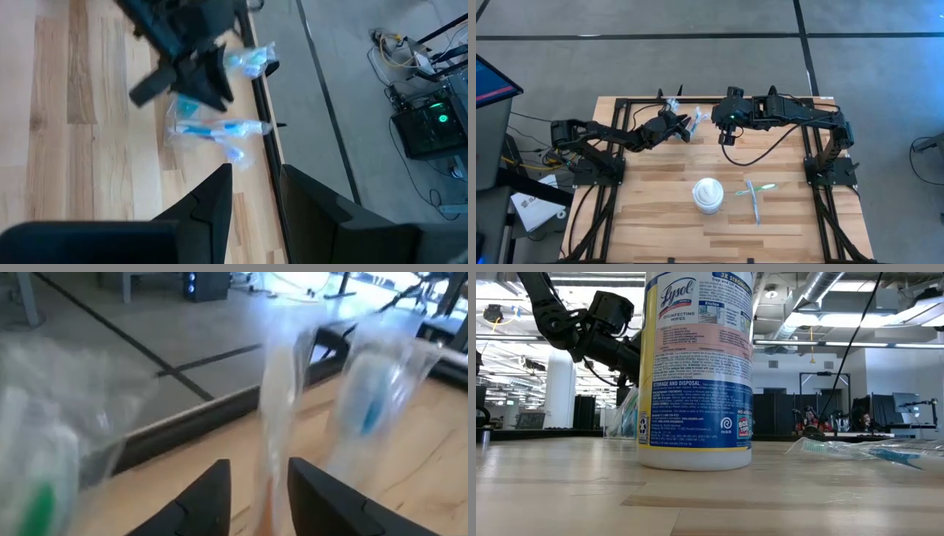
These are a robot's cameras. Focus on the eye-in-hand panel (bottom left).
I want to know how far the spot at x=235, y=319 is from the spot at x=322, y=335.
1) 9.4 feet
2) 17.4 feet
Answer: 1
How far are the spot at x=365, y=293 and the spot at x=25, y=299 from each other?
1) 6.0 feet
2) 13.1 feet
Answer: 2
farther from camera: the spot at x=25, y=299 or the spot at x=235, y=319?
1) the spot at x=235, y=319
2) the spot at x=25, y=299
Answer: 1
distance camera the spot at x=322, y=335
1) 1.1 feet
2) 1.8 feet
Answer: 2
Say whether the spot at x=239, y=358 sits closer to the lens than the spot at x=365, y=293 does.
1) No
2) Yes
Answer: 2
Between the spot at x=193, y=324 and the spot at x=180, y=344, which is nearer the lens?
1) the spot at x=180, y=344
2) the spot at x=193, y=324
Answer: 1
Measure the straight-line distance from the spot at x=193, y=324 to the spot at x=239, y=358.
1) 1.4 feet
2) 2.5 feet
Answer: 2
